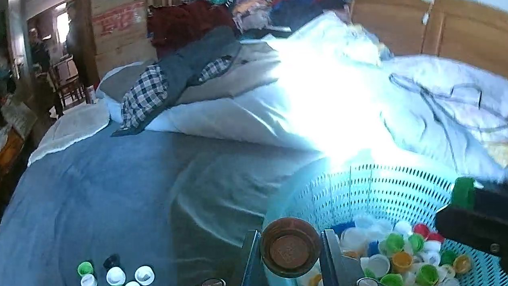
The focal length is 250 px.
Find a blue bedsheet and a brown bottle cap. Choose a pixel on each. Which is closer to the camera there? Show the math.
Blue bedsheet: pixel (105, 193), depth ≈ 45.3 cm
Brown bottle cap: pixel (290, 253), depth ≈ 11.6 cm
Comparison: 11.6 < 45.3
Closer: brown bottle cap
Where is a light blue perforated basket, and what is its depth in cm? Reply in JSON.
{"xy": [391, 185], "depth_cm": 40.6}
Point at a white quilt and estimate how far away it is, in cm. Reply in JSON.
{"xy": [326, 105], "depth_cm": 66.0}
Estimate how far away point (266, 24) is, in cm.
147.1
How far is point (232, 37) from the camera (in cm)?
104.9
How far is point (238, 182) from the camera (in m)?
0.50
